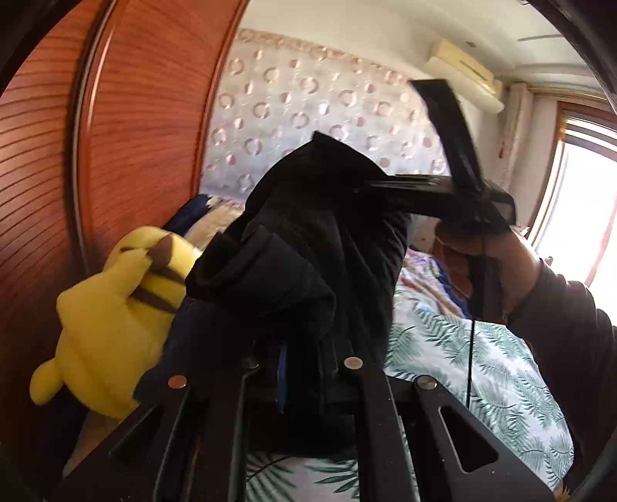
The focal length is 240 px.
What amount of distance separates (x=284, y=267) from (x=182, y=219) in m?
0.90

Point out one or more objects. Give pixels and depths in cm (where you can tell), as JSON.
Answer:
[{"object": "leaf-print sheet", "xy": [482, 367], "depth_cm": 29.9}, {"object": "black garment", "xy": [309, 247]}, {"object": "yellow toy", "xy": [116, 309], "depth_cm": 23.8}, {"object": "wardrobe", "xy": [147, 116], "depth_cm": 45.7}]

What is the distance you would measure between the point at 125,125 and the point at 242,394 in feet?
2.11

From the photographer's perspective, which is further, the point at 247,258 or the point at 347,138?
the point at 347,138

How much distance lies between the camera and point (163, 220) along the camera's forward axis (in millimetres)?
778

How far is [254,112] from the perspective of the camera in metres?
1.60

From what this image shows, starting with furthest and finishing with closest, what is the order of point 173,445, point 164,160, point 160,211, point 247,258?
point 160,211 → point 164,160 → point 247,258 → point 173,445

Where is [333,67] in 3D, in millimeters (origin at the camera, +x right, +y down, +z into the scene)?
(234, -1523, 1421)

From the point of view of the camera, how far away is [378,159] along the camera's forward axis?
180.2 cm

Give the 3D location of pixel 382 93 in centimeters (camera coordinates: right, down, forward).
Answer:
(63.8, -135.6, 151.4)

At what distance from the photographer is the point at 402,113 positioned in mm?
1590

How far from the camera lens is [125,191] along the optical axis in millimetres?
489

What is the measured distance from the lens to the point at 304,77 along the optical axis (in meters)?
1.47

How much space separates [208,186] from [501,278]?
2.12 meters

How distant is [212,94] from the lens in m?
0.79

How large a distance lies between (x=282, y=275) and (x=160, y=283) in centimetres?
31.7

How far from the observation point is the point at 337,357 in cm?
8.8

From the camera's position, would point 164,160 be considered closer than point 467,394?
No
